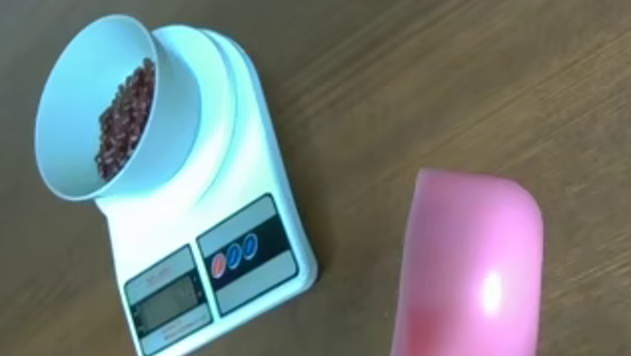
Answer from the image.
Question: Quick one: depth of the surface at 202,47 in inches? Number only.
Answer: 17.8

Question: Work out how far the surface at 20,265 is from the camera's viewpoint. Report lengths in inches. Number only.
Answer: 23.5

Question: Relative to the camera, is the surface at 586,1 farther off than the surface at 80,197? True or false?
Answer: False.

Question: What is the depth value of the surface at 210,111 in inches? Number only.
Answer: 17.0

Question: What's the z-distance of the surface at 68,295 from the camera in inches? Number only.
Answer: 21.5

Question: quick q: the surface at 34,303 under 16 inches from the cam? True or false?
Answer: False.

